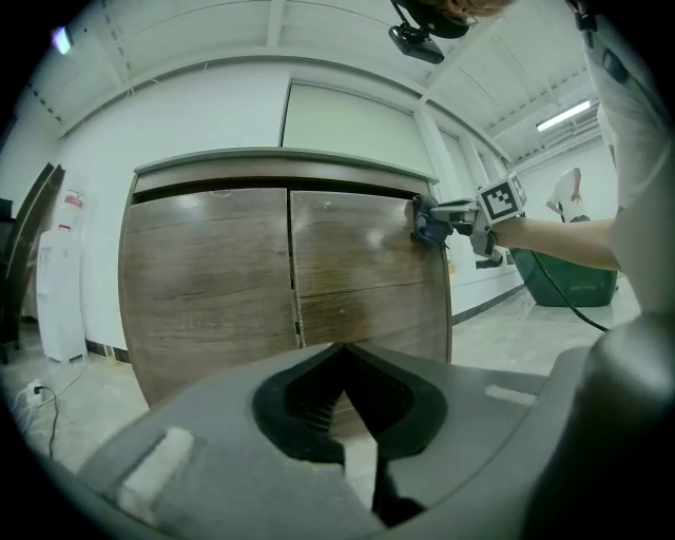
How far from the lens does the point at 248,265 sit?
0.812ft

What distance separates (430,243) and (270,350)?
1.298 feet

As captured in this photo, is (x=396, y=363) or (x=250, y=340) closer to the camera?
(x=396, y=363)

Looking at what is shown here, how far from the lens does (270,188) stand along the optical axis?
268mm

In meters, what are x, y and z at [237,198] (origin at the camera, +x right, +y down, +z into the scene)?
(-0.180, -0.123, 0.249)

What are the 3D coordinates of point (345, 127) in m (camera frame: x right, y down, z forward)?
(0.074, -1.245, 1.151)

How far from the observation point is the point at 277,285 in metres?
0.26

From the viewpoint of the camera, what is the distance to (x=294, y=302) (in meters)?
0.27

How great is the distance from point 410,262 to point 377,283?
0.10 metres

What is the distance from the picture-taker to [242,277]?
24.3cm

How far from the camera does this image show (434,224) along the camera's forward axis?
32.2cm

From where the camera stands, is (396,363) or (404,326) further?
(404,326)

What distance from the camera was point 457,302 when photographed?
107.5 cm

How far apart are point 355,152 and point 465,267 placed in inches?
53.53

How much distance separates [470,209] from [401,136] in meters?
1.71

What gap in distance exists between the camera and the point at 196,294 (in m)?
0.22

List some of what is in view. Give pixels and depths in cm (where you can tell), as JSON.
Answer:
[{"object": "dark green bin", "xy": [570, 280]}, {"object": "white water dispenser", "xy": [59, 280]}, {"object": "blue-grey cloth", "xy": [428, 228], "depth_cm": 32.6}]

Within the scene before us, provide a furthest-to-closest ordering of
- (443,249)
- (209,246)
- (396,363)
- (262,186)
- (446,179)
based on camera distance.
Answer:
(446,179) > (443,249) > (262,186) > (209,246) > (396,363)
